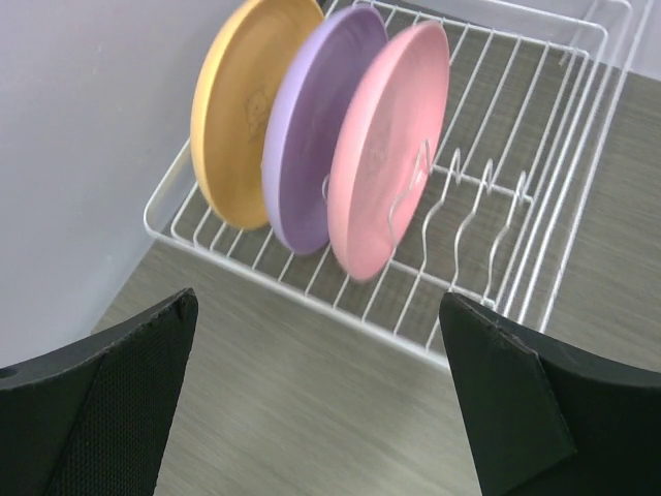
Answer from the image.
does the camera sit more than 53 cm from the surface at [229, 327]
No

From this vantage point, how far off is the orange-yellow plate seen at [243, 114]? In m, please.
About 0.307 m

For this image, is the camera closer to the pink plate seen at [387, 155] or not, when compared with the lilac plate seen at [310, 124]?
No

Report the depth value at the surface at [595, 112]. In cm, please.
About 42.7 cm

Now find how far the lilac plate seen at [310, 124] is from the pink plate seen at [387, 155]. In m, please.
About 0.075 m

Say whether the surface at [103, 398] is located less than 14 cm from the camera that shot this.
Yes

